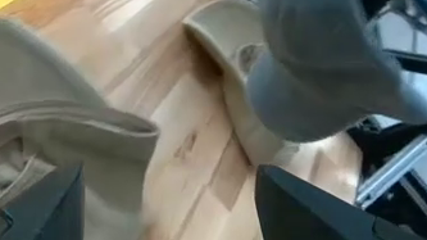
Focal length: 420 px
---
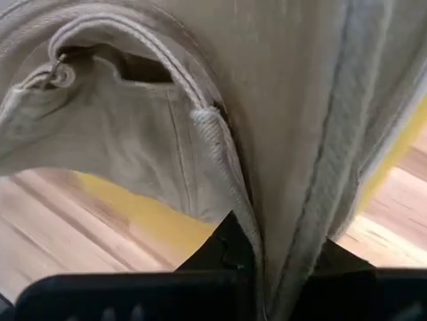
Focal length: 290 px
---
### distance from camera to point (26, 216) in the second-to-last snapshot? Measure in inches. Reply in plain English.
It's 2.7 in away.

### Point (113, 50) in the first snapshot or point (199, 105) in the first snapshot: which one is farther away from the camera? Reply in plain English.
The farther one is point (199, 105) in the first snapshot.

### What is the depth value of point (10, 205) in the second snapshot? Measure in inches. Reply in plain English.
Depth: 17.6 in.

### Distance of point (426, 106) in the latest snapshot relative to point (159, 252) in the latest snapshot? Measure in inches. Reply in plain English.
Roughly 11.1 in.

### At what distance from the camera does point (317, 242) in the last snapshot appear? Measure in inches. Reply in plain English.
Approximately 2.6 in.

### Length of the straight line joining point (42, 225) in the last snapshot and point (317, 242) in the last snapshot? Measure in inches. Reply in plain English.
Straight line: 18.1 in.

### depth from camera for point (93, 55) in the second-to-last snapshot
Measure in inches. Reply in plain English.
Its depth is about 15.8 in.

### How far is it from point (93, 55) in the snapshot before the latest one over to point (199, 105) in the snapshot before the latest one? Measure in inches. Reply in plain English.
~5.6 in

